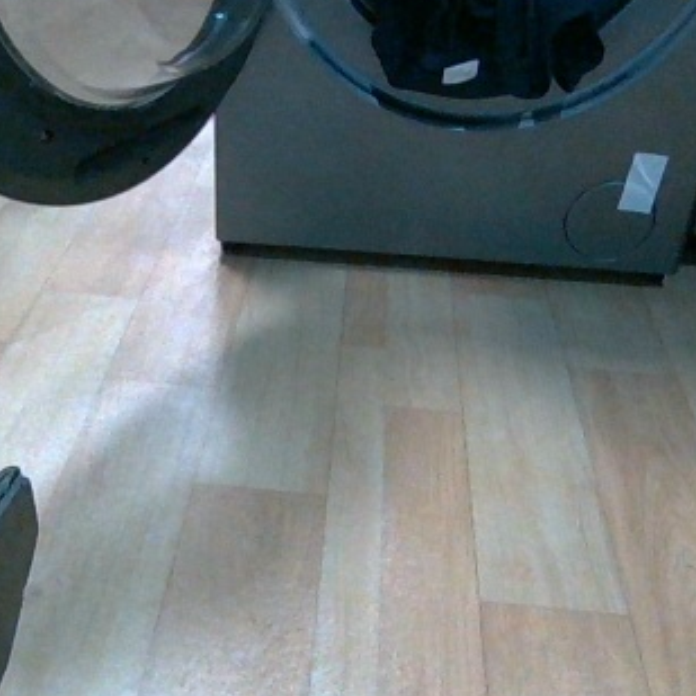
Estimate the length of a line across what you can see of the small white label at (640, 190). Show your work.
True span ≈ 7.7 cm
Endpoints: (634, 212), (651, 154)
Span in pixels = √((651 − 634)² + (212 − 154)²) = 60 px
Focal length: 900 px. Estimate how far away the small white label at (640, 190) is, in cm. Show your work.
Distance = focal length × true span ÷ span in pixels = 900 × 7.7 ÷ 60 = 115.5 cm
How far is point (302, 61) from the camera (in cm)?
105.0
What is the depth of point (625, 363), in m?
1.07
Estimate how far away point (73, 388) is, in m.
0.98
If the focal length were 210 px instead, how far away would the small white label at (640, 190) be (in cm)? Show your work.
Distance = focal length × true span ÷ span in pixels = 210 × 7.7 ÷ 60 = 26.9 cm
